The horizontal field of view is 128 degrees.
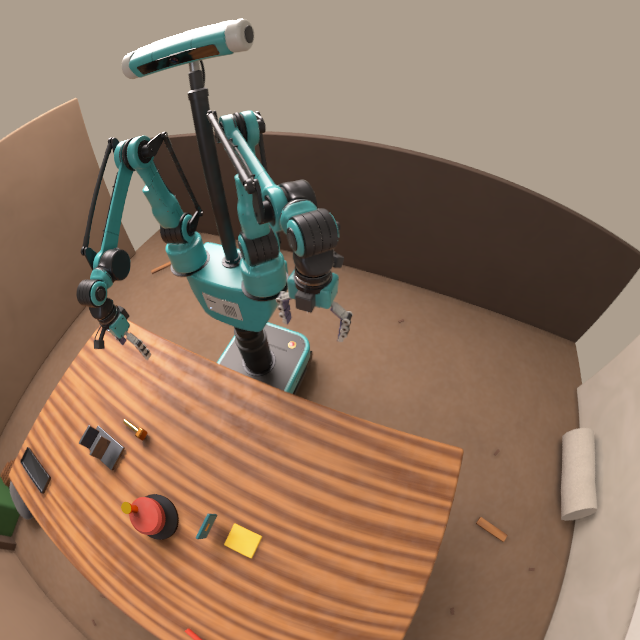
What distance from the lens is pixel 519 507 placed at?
1205mm

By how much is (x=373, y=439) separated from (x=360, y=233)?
168.0 centimetres

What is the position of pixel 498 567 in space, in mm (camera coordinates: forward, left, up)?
(987, -1041, -1444)

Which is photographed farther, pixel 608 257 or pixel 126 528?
pixel 608 257

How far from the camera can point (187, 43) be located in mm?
376

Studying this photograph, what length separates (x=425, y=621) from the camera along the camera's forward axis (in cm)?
84.4

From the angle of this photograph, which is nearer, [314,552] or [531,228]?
[314,552]

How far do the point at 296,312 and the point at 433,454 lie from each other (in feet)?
5.015

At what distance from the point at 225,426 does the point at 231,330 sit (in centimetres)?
126.4

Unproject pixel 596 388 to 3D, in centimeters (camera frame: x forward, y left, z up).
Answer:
(140.3, -209.1, -51.8)

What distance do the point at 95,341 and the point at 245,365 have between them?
1.021 metres

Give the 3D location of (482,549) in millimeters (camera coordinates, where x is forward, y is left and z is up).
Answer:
(1082, -934, -1319)

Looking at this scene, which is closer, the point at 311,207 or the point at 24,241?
the point at 311,207

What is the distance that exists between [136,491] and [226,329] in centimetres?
144.5

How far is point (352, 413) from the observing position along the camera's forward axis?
1660 millimetres

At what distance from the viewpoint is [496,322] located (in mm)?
2093

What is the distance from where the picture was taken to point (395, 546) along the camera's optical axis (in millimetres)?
614

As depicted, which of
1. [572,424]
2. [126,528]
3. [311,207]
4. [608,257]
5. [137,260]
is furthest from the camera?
[137,260]

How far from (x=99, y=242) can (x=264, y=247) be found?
2.413 m

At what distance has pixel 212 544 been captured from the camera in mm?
605

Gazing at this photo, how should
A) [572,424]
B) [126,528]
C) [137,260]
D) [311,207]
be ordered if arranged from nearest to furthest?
1. [311,207]
2. [126,528]
3. [572,424]
4. [137,260]

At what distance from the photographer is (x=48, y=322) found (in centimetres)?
175.5

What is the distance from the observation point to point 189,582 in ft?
1.697
